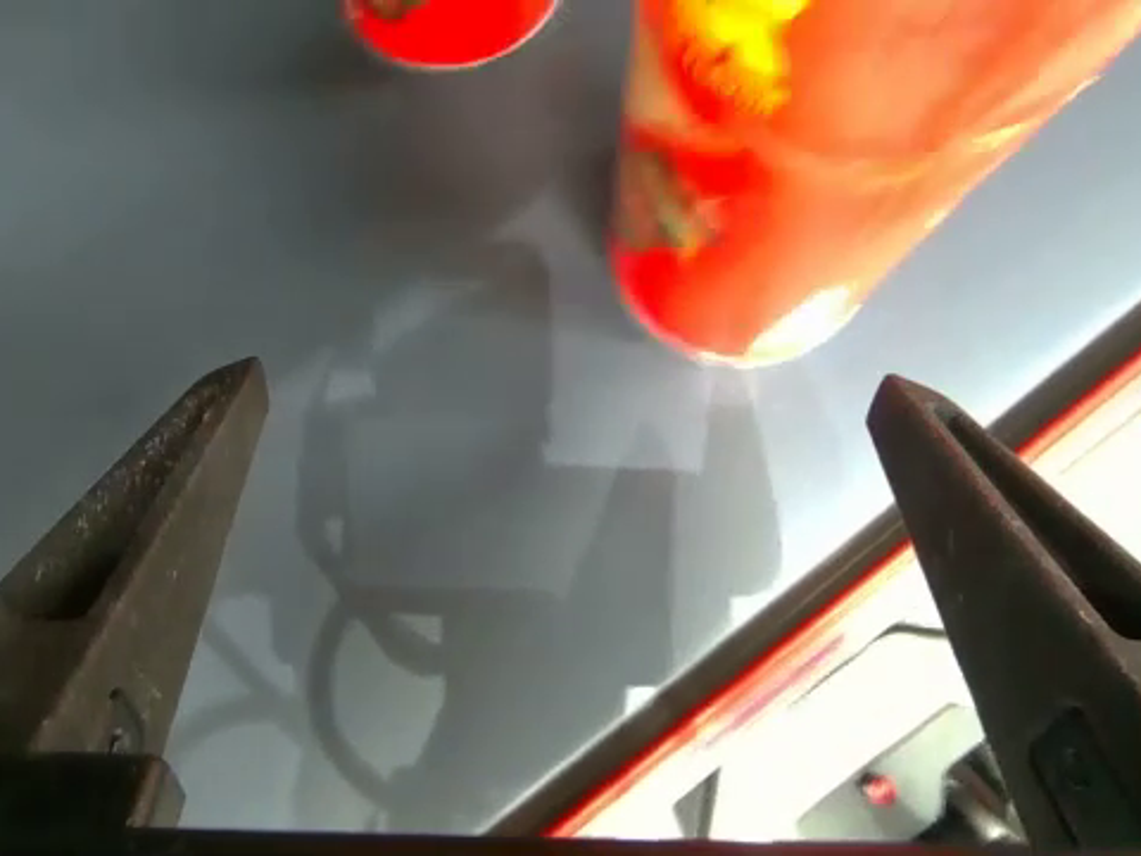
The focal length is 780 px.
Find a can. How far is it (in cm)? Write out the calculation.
Pixel: (424, 34)
Opposite edges: (357, 35), (533, 35)
Size in pixels = 533 − 357 = 176 px
True size ≈ 5.0 cm
Depth = focal length × true size ÷ size in pixels = 780 × 5.0 ÷ 176 = 22.2 cm
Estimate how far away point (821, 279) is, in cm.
14.7
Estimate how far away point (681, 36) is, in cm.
10.7
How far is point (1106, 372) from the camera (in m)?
0.194
